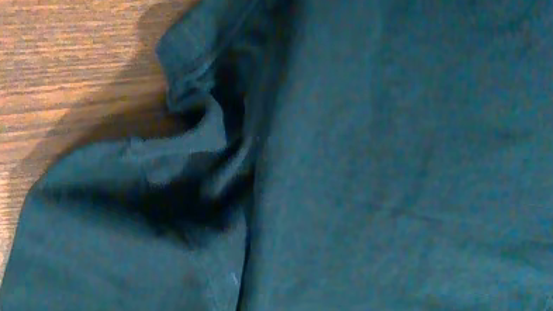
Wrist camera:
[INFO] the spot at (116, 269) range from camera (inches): 7.7
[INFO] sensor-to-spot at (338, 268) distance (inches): 9.4
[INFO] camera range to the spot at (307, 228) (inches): 9.0
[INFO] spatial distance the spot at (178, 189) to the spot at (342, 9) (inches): 4.4
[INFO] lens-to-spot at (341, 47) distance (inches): 8.6
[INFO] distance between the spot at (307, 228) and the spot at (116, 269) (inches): 3.7
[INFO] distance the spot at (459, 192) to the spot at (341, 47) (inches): 4.1
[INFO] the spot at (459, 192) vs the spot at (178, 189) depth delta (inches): 1.8
